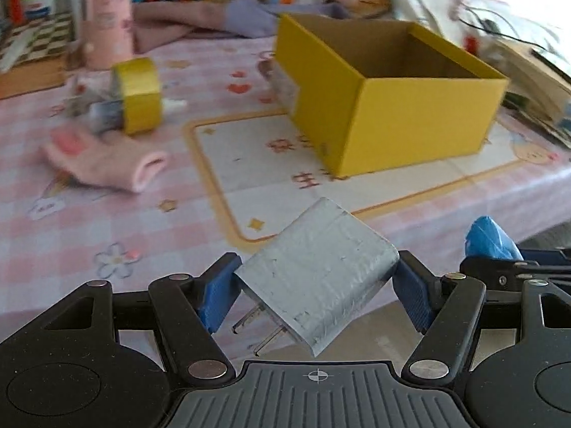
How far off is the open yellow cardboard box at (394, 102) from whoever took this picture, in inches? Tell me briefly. The open yellow cardboard box at (394, 102) appears at a camera distance of 14.2 in.
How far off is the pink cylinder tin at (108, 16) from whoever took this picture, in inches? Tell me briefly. The pink cylinder tin at (108, 16) appears at a camera distance of 18.2 in.
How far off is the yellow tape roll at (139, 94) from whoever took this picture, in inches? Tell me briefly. The yellow tape roll at (139, 94) appears at a camera distance of 13.5 in.
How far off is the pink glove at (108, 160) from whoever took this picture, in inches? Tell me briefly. The pink glove at (108, 160) appears at a camera distance of 12.9 in.
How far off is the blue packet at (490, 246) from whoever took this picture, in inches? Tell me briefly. The blue packet at (490, 246) appears at a camera distance of 8.0 in.
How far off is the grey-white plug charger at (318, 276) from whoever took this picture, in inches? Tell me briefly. The grey-white plug charger at (318, 276) appears at a camera distance of 4.8 in.
